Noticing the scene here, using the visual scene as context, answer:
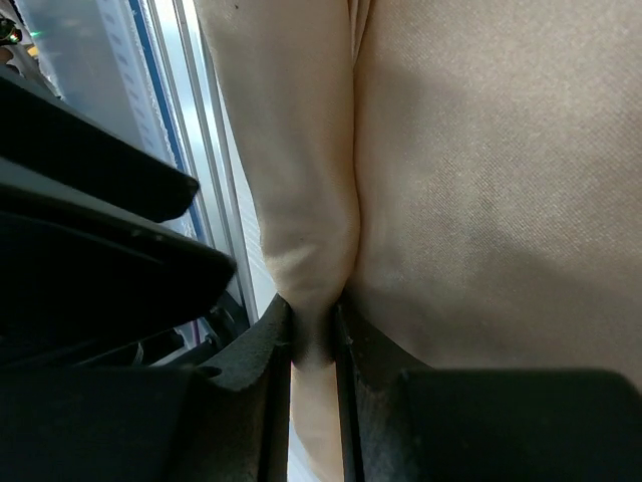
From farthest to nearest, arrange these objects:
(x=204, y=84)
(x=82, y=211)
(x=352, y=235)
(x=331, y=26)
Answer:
1. (x=204, y=84)
2. (x=352, y=235)
3. (x=331, y=26)
4. (x=82, y=211)

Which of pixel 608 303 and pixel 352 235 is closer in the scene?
pixel 608 303

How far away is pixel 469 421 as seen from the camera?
0.031 m

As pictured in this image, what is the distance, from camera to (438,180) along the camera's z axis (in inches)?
3.36

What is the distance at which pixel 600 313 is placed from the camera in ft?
0.227

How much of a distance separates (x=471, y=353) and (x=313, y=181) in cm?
6.0

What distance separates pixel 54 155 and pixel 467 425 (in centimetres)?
11.2

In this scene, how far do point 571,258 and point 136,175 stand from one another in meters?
0.107

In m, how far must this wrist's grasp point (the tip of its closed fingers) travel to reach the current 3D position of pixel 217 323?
0.192

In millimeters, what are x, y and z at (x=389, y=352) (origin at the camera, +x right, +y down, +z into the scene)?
(16, 25, 88)

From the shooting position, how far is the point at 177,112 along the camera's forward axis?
20.3 cm

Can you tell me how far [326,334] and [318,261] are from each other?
2.9 cm

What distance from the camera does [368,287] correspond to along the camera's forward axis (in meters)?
0.123

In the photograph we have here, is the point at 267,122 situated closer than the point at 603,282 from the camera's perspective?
No

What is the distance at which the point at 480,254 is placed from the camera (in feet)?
0.274

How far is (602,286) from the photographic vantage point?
67mm

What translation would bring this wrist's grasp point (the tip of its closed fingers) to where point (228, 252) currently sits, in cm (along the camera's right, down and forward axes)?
(-5.5, -1.4, 9.5)

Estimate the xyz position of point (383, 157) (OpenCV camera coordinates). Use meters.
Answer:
(0.016, -0.021, 0.096)

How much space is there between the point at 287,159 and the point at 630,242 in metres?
0.070

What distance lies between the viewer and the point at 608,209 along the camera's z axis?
0.061m

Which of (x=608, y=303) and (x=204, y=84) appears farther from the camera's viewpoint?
(x=204, y=84)

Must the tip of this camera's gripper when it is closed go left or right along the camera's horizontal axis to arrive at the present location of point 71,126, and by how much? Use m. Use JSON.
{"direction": "left", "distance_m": 0.062}

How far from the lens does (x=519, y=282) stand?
0.260ft

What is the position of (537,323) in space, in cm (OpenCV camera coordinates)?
(4.5, 1.7, 8.0)

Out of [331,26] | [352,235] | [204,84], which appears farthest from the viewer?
[204,84]

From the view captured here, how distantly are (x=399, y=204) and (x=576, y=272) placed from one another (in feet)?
0.136

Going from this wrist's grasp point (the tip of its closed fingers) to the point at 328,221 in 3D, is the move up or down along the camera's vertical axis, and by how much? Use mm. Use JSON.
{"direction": "up", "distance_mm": 26}
